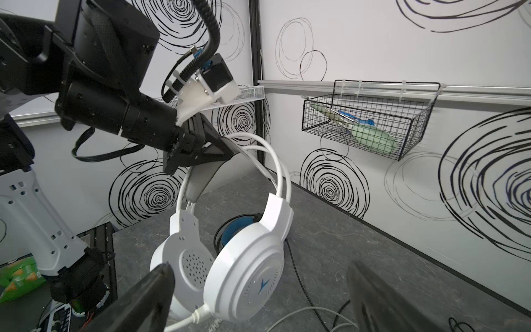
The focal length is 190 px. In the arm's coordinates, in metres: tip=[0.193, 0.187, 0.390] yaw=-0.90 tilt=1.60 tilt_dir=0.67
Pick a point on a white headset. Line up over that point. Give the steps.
White headset: pixel (248, 273)
Spot straight below the gripper: below the picture
Offset right in the picture ≈ -0.009 m
Offset up in the picture ≈ 0.043 m
Picture right, in the arm's axes = (cos(yaw), sin(yaw)) = (cos(-0.90), sin(-0.90)) = (0.622, -0.783)
Picture up, in the arm's axes = (-sin(yaw), cos(yaw)) = (0.783, 0.622)
Move = offset right * picture right + offset up * picture up = -0.009 * (0.622, -0.783) + 0.043 * (0.783, 0.622) = (0.028, 0.034) m
Goal = tip + move = (0.193, 0.187) + (0.028, 0.034) = (0.221, 0.221) m
Length of the move = sqrt(0.028^2 + 0.034^2) = 0.044 m
Lined up before the move (within 0.02 m)? 0.044 >= 0.02, so no
